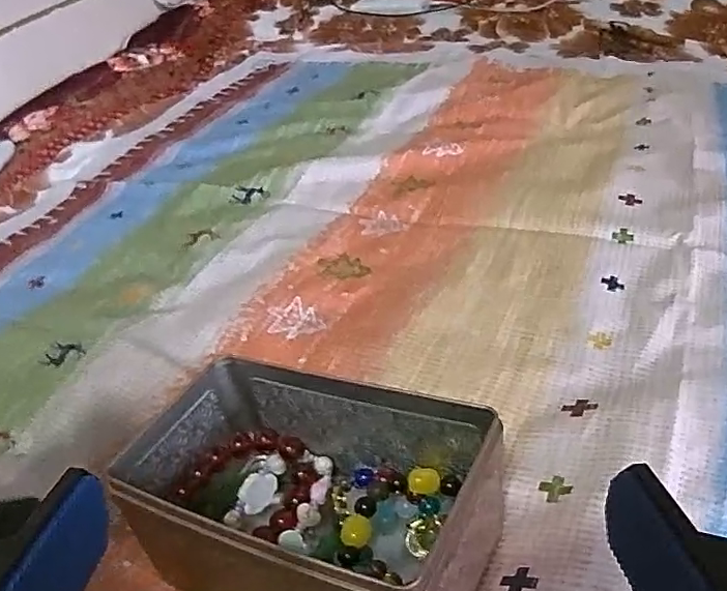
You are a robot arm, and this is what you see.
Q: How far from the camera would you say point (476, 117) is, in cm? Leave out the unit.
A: 66.4
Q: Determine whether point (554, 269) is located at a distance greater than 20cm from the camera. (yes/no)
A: Yes.
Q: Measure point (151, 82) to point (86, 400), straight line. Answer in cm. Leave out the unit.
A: 76.0
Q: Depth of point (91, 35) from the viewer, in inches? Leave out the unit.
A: 45.0
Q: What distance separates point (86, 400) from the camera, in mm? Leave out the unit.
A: 375
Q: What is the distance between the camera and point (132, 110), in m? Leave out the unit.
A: 0.873
